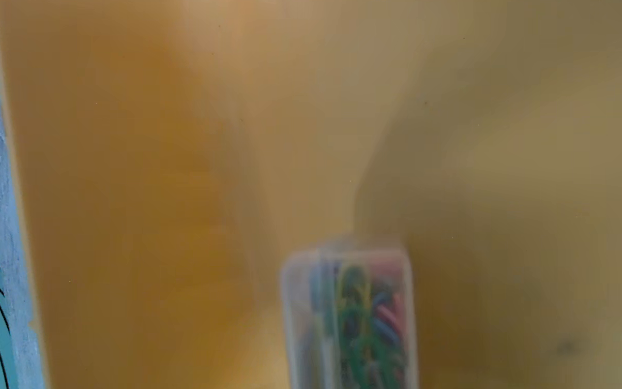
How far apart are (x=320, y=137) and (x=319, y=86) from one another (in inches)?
0.68

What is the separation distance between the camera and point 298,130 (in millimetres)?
140

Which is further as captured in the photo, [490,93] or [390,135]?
[390,135]

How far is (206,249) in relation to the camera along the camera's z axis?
0.495 feet

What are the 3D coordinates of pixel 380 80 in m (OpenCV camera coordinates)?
(0.024, -0.035, 0.115)

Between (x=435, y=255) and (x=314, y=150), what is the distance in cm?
5.9

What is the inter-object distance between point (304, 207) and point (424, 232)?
51 mm

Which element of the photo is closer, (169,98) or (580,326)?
(580,326)

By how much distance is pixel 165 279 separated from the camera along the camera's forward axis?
0.139 metres

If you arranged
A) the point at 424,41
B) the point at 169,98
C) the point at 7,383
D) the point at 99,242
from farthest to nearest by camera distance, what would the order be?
the point at 7,383, the point at 169,98, the point at 99,242, the point at 424,41

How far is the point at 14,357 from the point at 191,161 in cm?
44.8

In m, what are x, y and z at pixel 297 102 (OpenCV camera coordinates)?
(-0.004, -0.033, 0.139)

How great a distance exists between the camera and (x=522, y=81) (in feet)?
0.283

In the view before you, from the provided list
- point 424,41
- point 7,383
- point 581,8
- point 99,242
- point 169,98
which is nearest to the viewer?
point 581,8

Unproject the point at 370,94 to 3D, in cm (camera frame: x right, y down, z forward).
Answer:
(2.1, -3.1, 11.8)

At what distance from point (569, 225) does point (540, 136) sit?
0.023m

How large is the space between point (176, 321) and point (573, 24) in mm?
153

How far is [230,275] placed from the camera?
0.506ft

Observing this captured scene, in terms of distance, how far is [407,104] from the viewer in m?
0.109

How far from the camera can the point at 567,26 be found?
3.11 inches

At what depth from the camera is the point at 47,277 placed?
0.117 m

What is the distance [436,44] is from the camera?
0.334 feet
